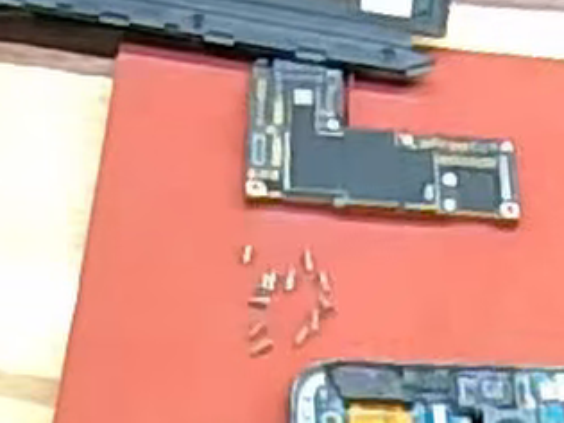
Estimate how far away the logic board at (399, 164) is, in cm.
29.5
